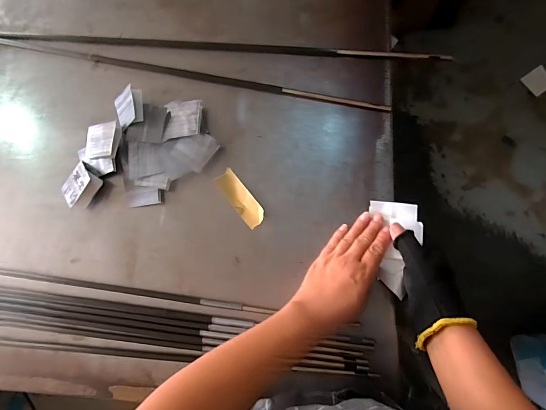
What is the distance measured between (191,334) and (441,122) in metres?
1.245

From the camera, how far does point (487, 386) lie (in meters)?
0.307

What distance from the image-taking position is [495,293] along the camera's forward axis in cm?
123.2

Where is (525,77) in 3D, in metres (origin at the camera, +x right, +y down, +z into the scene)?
(1.035, -0.519, 1.293)

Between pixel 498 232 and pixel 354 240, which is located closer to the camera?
pixel 354 240

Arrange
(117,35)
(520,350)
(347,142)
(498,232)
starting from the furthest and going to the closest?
1. (498,232)
2. (520,350)
3. (117,35)
4. (347,142)

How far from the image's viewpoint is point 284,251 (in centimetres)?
44.2

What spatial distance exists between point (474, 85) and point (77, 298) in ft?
5.225

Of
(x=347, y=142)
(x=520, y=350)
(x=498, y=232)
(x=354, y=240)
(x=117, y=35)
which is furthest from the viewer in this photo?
(x=498, y=232)

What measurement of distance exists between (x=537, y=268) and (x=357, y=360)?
1.202 metres

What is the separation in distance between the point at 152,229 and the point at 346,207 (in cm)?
28.1

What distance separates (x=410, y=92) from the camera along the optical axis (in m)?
1.385

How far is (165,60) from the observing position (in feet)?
1.646

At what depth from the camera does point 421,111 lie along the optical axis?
4.508 feet

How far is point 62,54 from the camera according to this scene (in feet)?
1.691

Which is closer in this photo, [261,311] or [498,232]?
[261,311]

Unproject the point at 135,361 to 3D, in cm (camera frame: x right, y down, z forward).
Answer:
(-19.6, 22.3, 46.1)

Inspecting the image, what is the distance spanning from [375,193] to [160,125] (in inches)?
12.79

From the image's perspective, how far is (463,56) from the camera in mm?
1379

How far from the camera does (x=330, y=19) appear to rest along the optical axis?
1.564 feet

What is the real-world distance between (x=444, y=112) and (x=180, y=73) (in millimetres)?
1227

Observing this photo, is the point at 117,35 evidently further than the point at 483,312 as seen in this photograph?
No

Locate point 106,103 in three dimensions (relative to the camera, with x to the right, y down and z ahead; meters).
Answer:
(-0.257, -0.156, 0.500)
